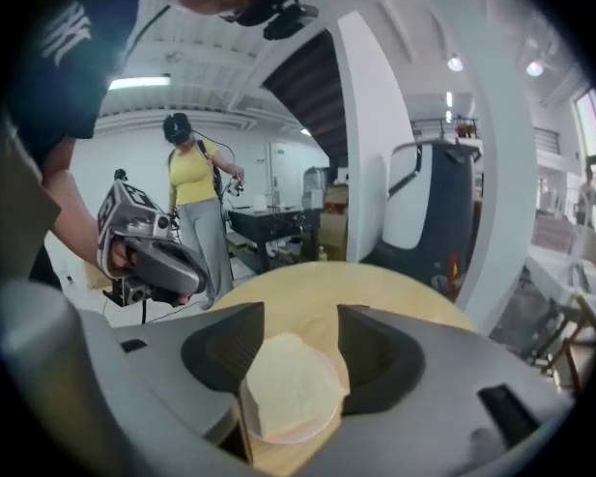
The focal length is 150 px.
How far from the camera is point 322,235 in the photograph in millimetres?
1164

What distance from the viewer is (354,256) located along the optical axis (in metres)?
1.038

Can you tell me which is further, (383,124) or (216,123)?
(216,123)

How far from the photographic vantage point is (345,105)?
2.600ft

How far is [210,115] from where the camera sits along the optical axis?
195.9cm

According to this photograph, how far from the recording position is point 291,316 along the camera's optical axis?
0.309 meters

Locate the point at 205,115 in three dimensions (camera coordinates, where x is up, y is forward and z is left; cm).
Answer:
(224.2, 190.7, 171.3)

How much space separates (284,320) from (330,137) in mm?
2711

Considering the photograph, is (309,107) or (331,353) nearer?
(331,353)

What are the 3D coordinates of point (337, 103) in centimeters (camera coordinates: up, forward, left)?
(183.4, 151.0, -53.7)

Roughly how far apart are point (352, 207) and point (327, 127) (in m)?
1.860

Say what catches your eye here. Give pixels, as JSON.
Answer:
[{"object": "bread", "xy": [291, 385]}]

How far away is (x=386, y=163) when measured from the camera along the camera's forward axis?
121.9 centimetres

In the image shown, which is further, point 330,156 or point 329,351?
point 330,156

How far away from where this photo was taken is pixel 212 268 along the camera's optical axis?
1.043 metres

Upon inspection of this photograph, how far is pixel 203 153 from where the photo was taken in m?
0.817

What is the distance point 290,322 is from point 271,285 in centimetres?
13.4

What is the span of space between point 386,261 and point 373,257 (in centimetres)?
15.7
